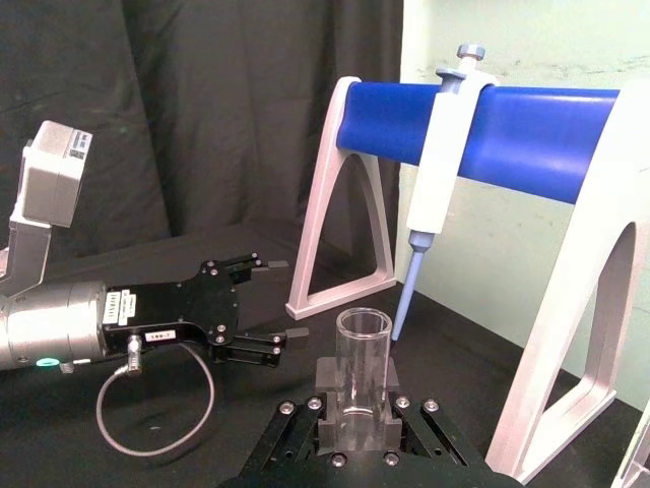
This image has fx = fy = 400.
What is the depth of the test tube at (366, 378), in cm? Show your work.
Real size ~ 1.7 cm
Opposite edges: (335, 378), (385, 379)
Size in the image = sqrt((385 - 335)**2 + (379 - 378)**2) = 50 px
Distance = focal length * real size / size in the image = 400 * 1.7 / 50 = 13.6 cm
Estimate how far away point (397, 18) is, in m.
0.749
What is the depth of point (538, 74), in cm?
62.7
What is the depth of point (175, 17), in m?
0.609
